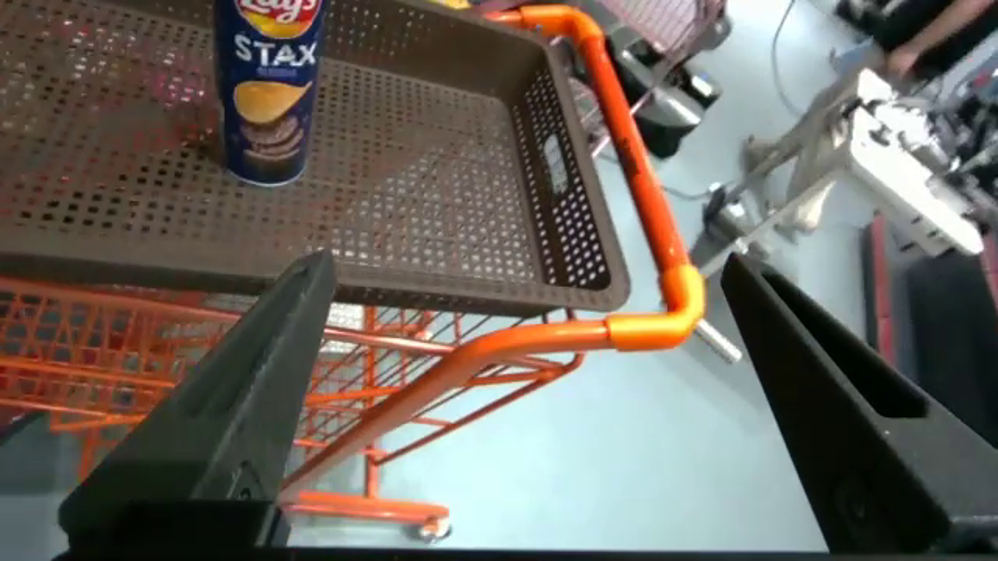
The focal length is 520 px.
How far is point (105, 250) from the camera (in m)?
0.274
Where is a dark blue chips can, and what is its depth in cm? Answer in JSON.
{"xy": [268, 30], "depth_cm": 31.6}
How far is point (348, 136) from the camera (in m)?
0.488
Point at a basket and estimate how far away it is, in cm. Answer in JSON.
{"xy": [445, 195], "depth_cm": 49.1}
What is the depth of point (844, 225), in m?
2.575
